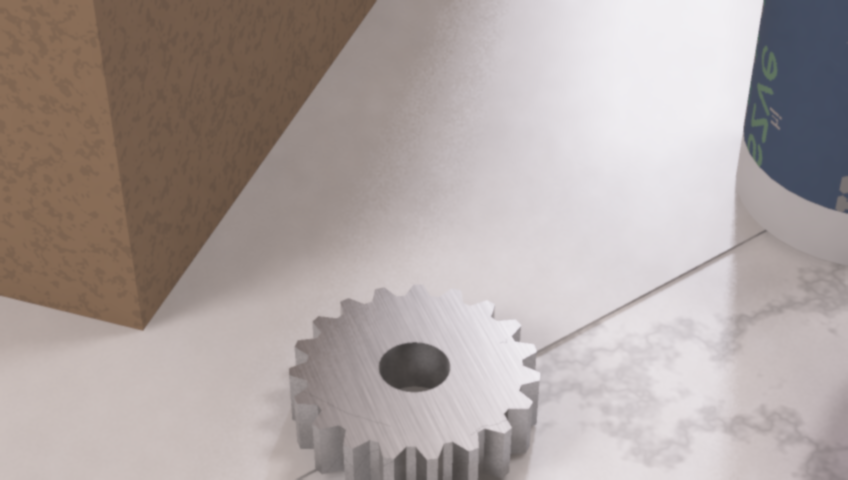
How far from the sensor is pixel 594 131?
1.370ft

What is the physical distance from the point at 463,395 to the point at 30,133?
0.106m

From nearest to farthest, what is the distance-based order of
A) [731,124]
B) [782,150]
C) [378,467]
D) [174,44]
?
[378,467] → [174,44] → [782,150] → [731,124]

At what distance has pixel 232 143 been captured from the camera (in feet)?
1.262

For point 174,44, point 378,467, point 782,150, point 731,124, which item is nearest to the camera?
point 378,467

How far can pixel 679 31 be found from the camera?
45.6 cm

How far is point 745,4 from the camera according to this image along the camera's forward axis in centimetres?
46.8

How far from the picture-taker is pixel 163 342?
0.354m

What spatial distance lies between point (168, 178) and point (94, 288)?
0.098 feet

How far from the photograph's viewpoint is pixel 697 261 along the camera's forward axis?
0.377m

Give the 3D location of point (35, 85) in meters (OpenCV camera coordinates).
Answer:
(-0.079, -0.032, 0.322)

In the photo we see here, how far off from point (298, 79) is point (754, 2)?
143 mm

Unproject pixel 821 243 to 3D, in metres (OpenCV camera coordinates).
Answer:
(0.094, 0.001, 0.375)

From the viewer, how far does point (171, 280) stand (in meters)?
0.367

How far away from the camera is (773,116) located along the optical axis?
0.369m

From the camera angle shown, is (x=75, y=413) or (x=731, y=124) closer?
(x=75, y=413)

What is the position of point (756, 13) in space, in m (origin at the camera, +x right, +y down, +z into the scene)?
(0.098, -0.067, 0.464)

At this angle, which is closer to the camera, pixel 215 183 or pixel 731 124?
pixel 215 183

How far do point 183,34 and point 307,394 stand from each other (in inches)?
3.33

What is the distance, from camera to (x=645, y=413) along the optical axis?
13.34 inches

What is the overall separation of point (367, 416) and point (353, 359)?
0.056 ft

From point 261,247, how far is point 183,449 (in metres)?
0.067
